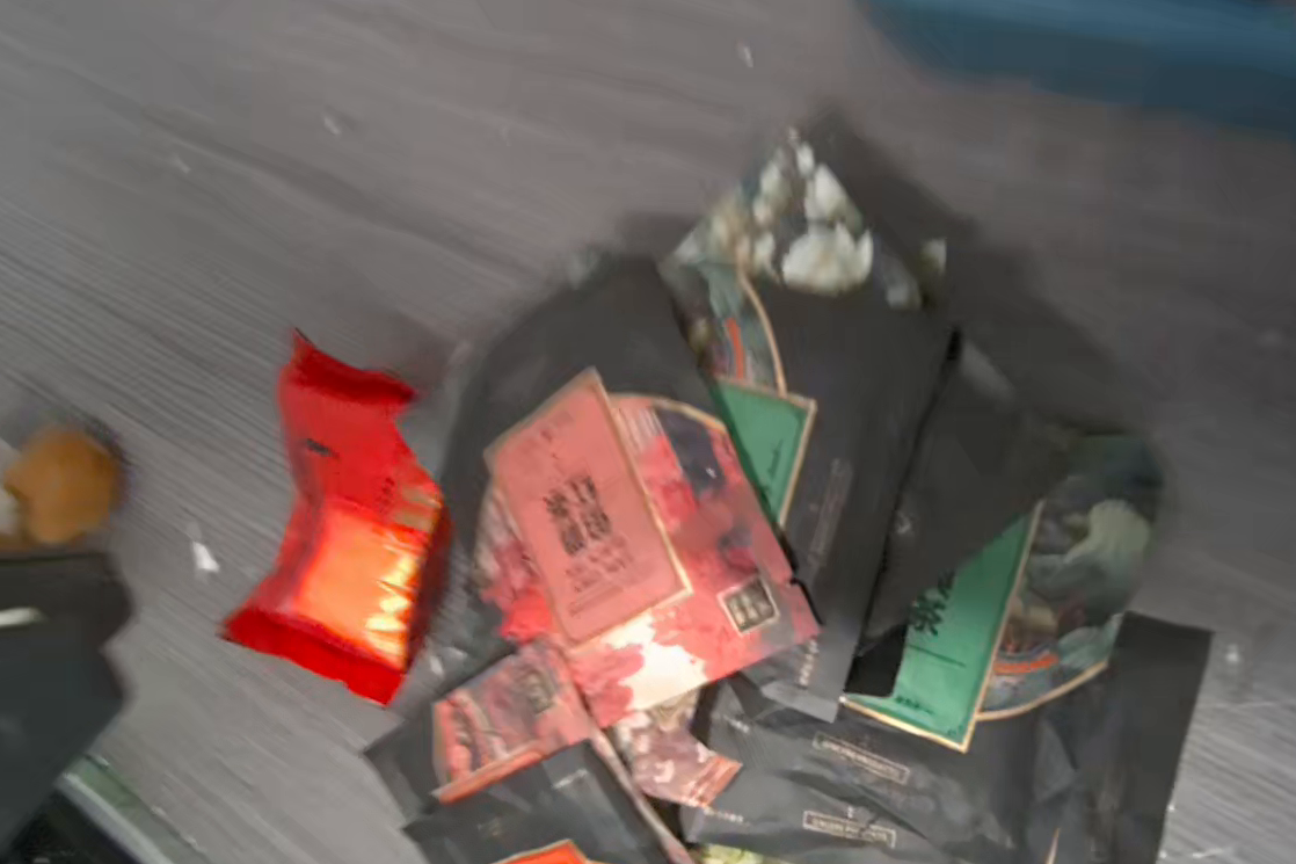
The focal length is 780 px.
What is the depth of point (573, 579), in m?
0.17
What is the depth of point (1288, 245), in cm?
14.5
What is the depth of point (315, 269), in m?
0.24
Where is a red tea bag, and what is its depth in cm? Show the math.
Pixel: (329, 611)
Endpoints: (311, 669), (380, 373)
Span in the image = √((380 - 311)² + (669 - 373)²) = 304 px
True span ≈ 8.0 cm
Depth = focal length · true span / span in the image = 780 · 8.0 / 304 = 20.5 cm
